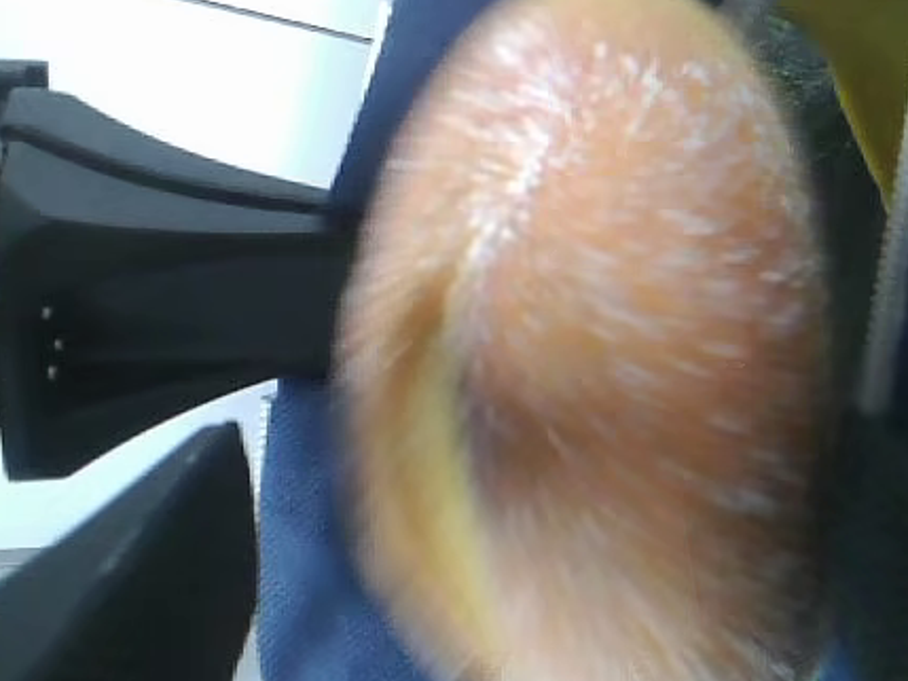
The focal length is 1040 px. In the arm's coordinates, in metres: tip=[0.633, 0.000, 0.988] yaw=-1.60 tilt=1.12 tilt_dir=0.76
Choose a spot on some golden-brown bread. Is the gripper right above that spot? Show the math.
Golden-brown bread: at (583, 330)
Going straight down, the gripper lands at: (543, 490)
Offset right in the image ≈ 0.012 m
Offset up in the image ≈ 0.016 m
Image right, in the arm's axes = (cos(yaw), sin(yaw)) = (cos(-1.60), sin(-1.60)) = (-0.029, -1.000)
Image up, in the arm's axes = (-sin(yaw), cos(yaw)) = (1.000, -0.029)
Move = offset right · image right + offset up · image up = 0.012 · (-0.029, -1.000) + 0.016 · (1.000, -0.029) = (0.016, -0.012) m
New position = tip + move = (0.633, 0.000) + (0.016, -0.012) = (0.649, -0.012) m
Length of the move = √(0.016² + (-0.012)²) = 0.02000 m
Lined up (within 0.02 m)? 0.02000 ≥ 0.02, so no
